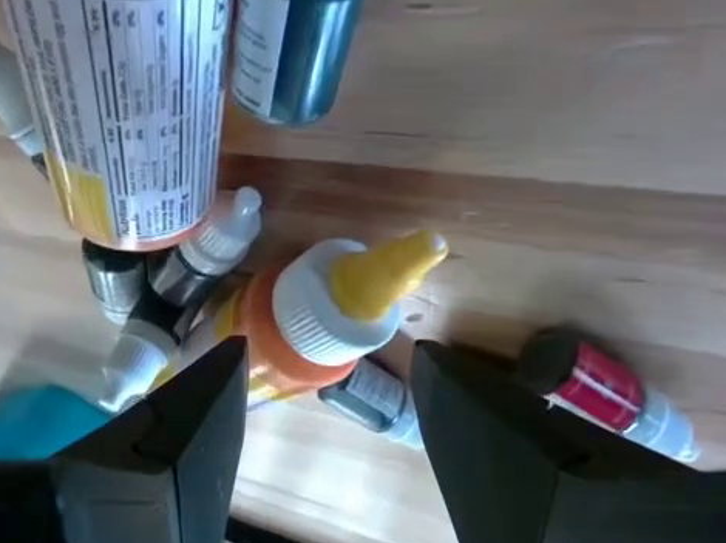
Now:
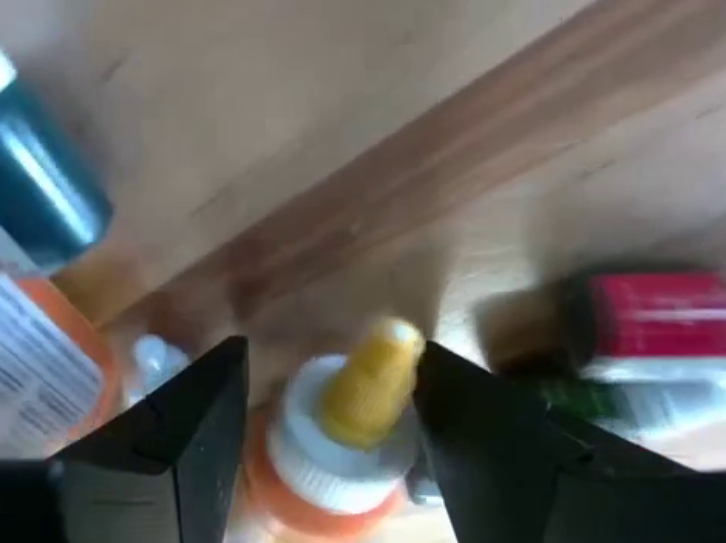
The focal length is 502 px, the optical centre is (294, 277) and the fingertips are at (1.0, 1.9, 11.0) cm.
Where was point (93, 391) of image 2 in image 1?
[204, 209]
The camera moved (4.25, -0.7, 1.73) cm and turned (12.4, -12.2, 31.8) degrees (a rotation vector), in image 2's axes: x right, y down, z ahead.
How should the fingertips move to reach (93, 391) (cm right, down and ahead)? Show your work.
Match in image 1: (204, 209)
Lens distortion: small
Corrected for the turn = (204, 209) rotated by (-12.4, 12.2, -31.8) degrees = (314, 341)
Parallax in x = 314 - 93 = 221 px
Pixels from centre = 314 - 294 = 20 px
Depth = (focal length × move right - pixels from centre × move ahead) / parallax = (502 × 4.25 - 20 × 1.73) / 221 = (2133.5 - 34.6) / 221 = 2098.9 / 221 = 9.5 cm
Right of the camera = (x - centre x) × depth / focal length = (93 - 294) × 9.5 / 502 = -3.8 cm
Down from the camera = (y - centre y) × depth / focal length = (391 - 277) × 9.5 / 502 = 2.2 cm
Offset = (right, down, depth) - fingertips = (-3.8, 2.2, 9.5) - (1.0, 1.9, 11.0) = (-4.8, 0.3, -1.5) cm
Would the fingertips close on that exact spot? maybe
